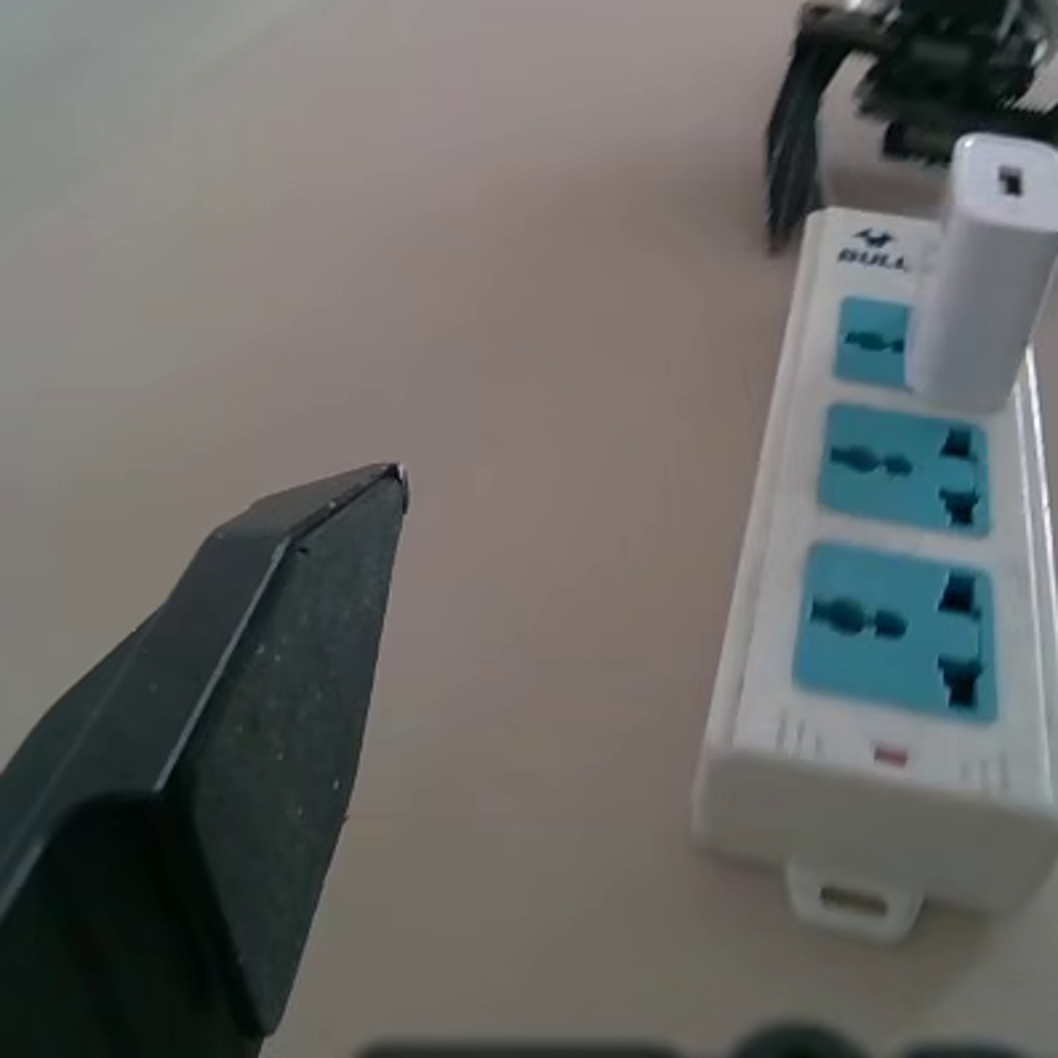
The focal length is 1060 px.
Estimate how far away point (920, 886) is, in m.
0.169
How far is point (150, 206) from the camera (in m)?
0.330
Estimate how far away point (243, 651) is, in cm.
6.7
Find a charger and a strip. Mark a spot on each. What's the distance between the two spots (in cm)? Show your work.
Charger: at (984, 273), depth ≈ 19.8 cm
Strip: at (896, 582), depth ≈ 18.2 cm
Difference across the image ≈ 6.0 cm
Depth difference = 19.8 - 18.2 = 1.6 cm
Distance = √(difference across the image² + depth difference²) = √(6.0² + 1.6²) = 6.2 cm
